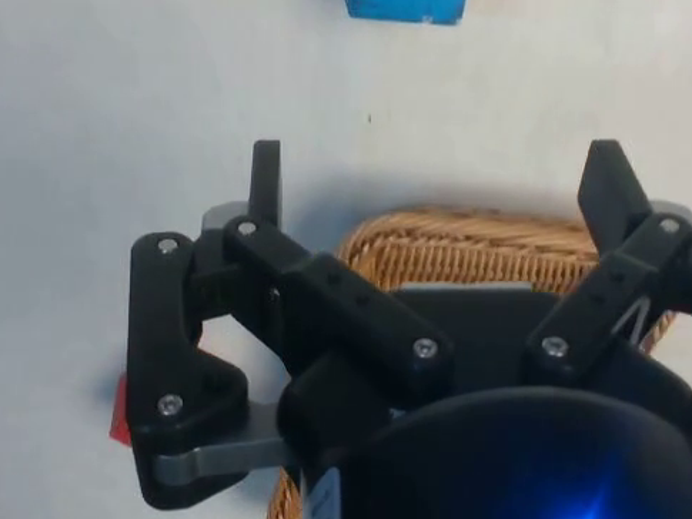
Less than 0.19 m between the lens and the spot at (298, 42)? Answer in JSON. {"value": false}
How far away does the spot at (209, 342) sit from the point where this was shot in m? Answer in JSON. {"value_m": 0.556}
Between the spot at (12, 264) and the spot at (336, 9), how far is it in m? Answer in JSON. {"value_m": 0.238}
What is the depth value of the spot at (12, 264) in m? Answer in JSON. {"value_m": 0.503}
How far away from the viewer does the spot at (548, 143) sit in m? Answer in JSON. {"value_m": 0.486}
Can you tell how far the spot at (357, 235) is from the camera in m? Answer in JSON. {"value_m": 0.441}
